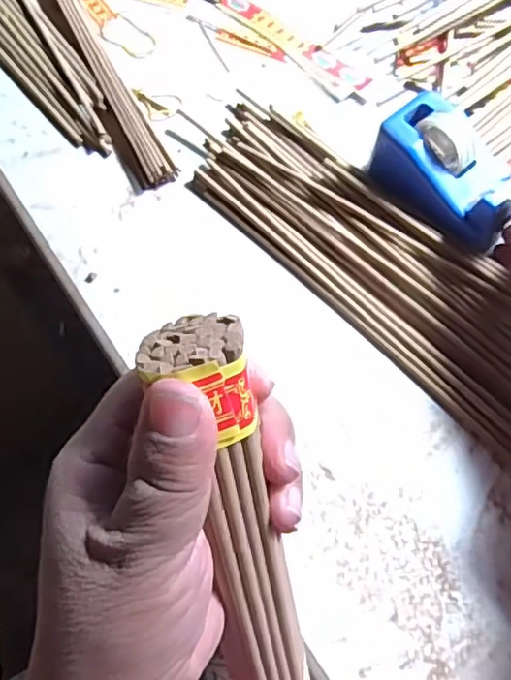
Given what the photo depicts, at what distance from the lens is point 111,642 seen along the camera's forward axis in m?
0.158

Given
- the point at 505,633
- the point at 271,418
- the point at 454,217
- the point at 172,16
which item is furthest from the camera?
the point at 172,16

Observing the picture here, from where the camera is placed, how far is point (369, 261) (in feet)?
1.315

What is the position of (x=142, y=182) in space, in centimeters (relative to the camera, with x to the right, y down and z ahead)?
(-7.9, -11.0, 43.4)

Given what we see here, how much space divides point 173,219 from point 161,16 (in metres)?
0.190

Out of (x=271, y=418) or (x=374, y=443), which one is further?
(x=374, y=443)

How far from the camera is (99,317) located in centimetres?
39.8

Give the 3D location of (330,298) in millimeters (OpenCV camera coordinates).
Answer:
(48, -27, 398)

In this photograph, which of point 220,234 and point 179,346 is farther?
point 220,234

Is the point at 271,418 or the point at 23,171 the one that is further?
the point at 23,171

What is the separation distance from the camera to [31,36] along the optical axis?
48.1 centimetres

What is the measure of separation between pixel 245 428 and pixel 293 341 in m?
0.219

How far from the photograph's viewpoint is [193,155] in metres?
0.437

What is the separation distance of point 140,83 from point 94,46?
0.045 meters

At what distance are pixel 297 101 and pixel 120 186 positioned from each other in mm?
148

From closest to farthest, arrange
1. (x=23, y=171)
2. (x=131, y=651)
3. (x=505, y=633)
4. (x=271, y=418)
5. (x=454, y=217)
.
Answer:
(x=131, y=651) → (x=271, y=418) → (x=505, y=633) → (x=454, y=217) → (x=23, y=171)

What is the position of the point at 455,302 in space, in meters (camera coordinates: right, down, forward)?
(0.125, -0.023, 0.384)

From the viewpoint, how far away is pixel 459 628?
32.3cm

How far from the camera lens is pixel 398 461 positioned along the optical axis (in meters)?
0.359

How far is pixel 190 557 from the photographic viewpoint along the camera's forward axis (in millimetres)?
166

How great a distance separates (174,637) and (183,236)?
299 mm

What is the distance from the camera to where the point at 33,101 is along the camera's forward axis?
18.23 inches

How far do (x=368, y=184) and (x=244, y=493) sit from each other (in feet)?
0.932
